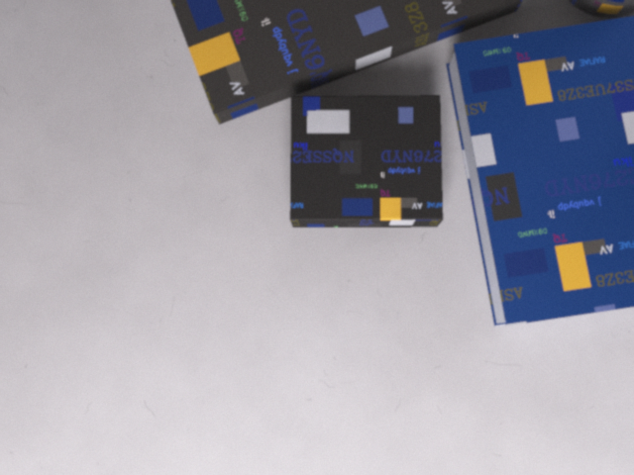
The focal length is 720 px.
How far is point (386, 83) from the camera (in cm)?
46.2
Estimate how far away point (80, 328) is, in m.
0.445
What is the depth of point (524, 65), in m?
0.427
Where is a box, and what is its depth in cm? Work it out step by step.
Position in the image: (366, 161)
Opposite edges: (290, 161), (441, 161)
Size in the image = 441 − 290 = 151 px
Real size ≈ 8.9 cm
Depth = focal length × real size ÷ size in the image = 720 × 8.9 ÷ 151 = 42.4 cm
